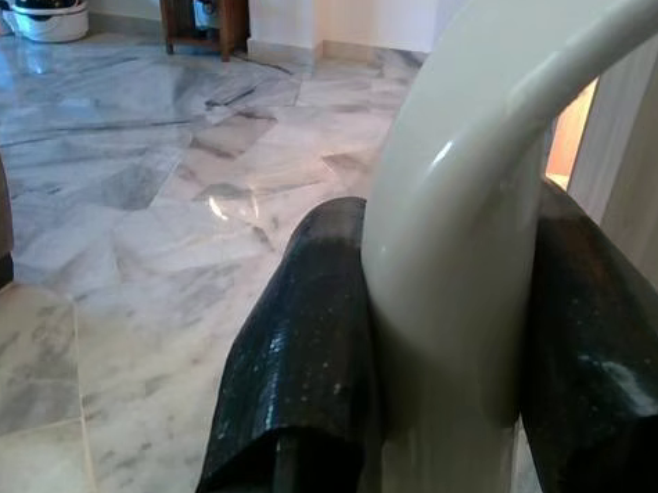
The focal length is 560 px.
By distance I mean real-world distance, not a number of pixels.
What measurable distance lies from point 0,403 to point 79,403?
0.433ft

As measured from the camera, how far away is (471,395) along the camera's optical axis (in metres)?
0.069

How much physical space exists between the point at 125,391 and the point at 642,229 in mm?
891

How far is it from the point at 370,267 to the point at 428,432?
2.4 cm

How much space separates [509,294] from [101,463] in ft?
3.311

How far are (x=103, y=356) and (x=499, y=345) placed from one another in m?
1.155

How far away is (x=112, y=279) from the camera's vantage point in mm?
1300

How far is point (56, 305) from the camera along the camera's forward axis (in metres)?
1.231

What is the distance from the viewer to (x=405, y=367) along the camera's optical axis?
0.067 m

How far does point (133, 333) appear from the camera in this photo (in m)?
1.164

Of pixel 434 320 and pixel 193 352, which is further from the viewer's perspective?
pixel 193 352

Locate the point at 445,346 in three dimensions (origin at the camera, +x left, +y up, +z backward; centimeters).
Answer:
(-1.3, -1.1, -6.4)

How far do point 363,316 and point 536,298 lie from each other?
2.1 centimetres

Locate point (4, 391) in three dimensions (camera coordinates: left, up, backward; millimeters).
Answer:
(570, -254, -1044)

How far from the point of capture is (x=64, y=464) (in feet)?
3.058

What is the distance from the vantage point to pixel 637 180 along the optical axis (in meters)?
0.688

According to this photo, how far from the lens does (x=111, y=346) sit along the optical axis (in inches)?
44.70

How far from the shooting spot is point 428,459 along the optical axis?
7.6cm

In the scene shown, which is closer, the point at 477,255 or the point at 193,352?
the point at 477,255

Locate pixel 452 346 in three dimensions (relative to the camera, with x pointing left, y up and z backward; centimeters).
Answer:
(-1.4, -1.1, -6.4)
